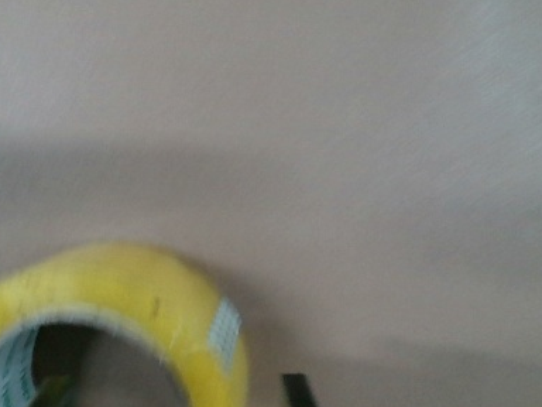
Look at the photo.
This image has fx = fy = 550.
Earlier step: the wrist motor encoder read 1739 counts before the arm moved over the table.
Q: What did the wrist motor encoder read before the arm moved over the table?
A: 1739 counts
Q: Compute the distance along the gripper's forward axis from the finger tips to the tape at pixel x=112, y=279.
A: About 1.0 centimeters.
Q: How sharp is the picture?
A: Blurry and soft
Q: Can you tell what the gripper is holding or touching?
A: No, its grip isn't clearly visible
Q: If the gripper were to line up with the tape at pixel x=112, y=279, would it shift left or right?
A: Left.
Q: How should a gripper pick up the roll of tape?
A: Pinch the ring's wall gently, one finger inside the hole
